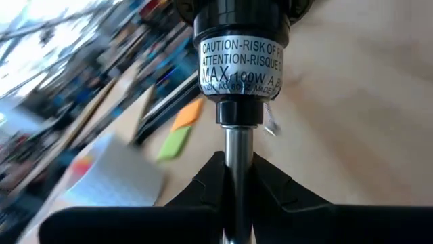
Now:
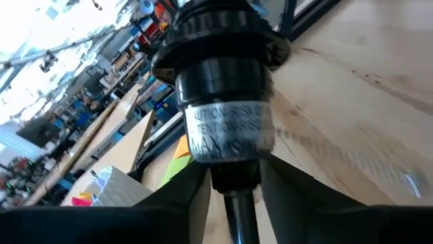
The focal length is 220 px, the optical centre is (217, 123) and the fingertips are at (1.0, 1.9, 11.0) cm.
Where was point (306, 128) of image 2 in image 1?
[305, 96]
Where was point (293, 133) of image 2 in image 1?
[291, 101]
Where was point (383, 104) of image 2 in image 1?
[385, 73]
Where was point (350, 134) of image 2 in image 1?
[348, 101]
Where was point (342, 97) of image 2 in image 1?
[343, 68]
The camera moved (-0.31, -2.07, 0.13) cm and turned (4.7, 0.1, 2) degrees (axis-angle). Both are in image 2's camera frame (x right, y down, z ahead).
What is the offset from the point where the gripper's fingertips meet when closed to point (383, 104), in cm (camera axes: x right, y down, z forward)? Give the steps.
Same point in image 1: (385, 73)
Lens distortion: small
Corrected for the turn = (385, 73) rotated by (-4.7, -0.1, -2) degrees = (380, 86)
Disparity in y = 86 - 104 = -18 px
Pixels from centre = 86 - 123 = -37 px
Depth = (focal length × move down - pixels from centre × move ahead) / disparity = (220 × (-2.07) - (-37) × 0.13) / (-18) = (-455.4 - (-4.81)) / (-18) = -450.59 / (-18) = 25.0 cm
Right of the camera ≈ 19.1 cm
Down from the camera ≈ -2.3 cm
From the fingertips = (right, down, depth) - fingertips = (19.1, -2.3, 25.0) - (1.0, 1.9, 11.0) = (18.1, -4.2, 14.0) cm
Between the fingers? no
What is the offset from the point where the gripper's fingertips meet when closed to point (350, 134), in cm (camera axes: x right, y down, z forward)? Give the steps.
Same point in image 1: (348, 101)
Lens distortion: small
Corrected for the turn = (348, 101) rotated by (-4.7, -0.1, -2) degrees = (346, 115)
Disparity in y = 115 - 134 = -19 px
Pixels from centre = 115 - 123 = -8 px
Depth = (focal length × move down - pixels from centre × move ahead) / disparity = (220 × (-2.07) - (-8) × 0.13) / (-19) = (-455.4 - (-1.04)) / (-19) = -454.36 / (-19) = 23.9 cm
Right of the camera ≈ 14.6 cm
Down from the camera ≈ 1.2 cm
From the fingertips = (right, down, depth) - fingertips = (14.6, 1.2, 23.9) - (1.0, 1.9, 11.0) = (13.6, -0.7, 12.9) cm
Between the fingers? no
